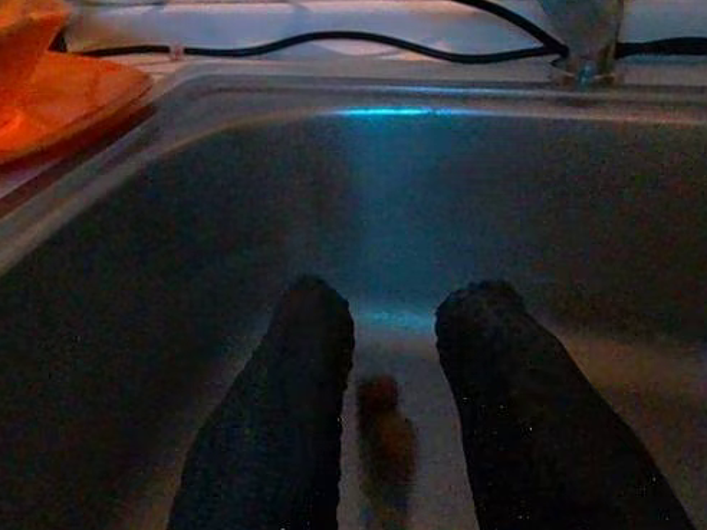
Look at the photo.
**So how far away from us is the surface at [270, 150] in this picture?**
0.351 meters from the camera.

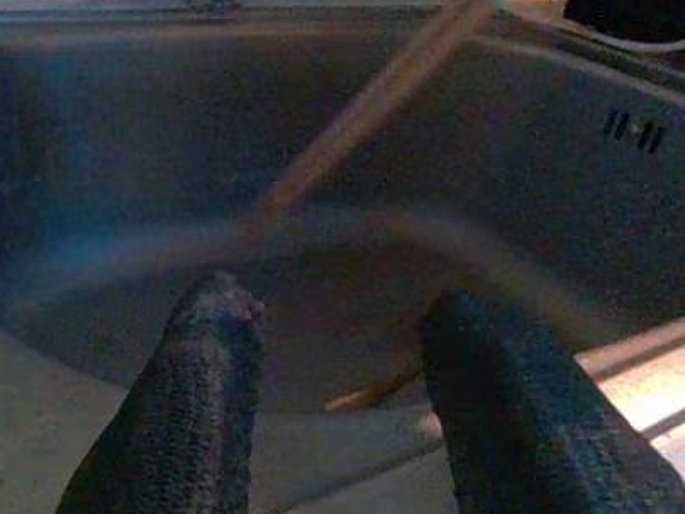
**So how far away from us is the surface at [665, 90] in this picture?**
0.499 meters from the camera.

